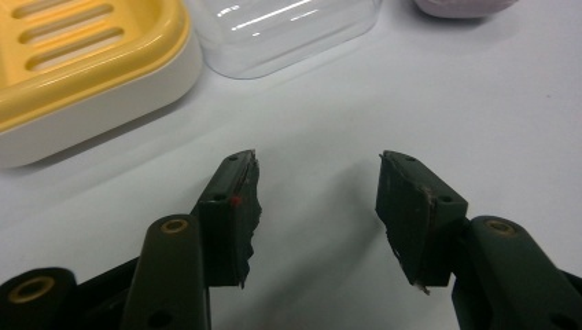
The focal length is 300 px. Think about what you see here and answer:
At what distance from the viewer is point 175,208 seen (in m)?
0.114

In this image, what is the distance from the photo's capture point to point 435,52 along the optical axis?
5.67 inches

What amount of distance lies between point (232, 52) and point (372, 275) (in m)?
0.107

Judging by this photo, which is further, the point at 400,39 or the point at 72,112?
the point at 400,39

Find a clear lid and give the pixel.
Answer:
(288, 30)

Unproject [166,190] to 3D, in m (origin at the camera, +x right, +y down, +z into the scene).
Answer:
(-0.049, 0.010, 0.117)

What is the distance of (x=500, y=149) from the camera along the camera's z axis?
12.4 centimetres

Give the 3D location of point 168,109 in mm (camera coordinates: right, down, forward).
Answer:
(-54, -25, 131)

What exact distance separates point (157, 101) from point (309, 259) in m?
0.083

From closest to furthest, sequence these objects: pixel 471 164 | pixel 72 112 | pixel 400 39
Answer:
pixel 72 112, pixel 471 164, pixel 400 39

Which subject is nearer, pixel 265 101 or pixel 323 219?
pixel 323 219

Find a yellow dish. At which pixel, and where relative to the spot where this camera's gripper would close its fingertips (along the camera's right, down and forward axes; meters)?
(84, 62), offset (-0.074, -0.040, -0.021)

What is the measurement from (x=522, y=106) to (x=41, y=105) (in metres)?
0.185

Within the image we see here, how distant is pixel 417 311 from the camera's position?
10.0 cm

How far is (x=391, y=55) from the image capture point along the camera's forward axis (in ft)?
0.470

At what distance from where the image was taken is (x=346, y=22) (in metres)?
0.149

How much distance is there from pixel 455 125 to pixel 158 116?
12.9 centimetres

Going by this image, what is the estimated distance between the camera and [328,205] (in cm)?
11.4

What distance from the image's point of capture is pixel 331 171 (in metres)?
0.120
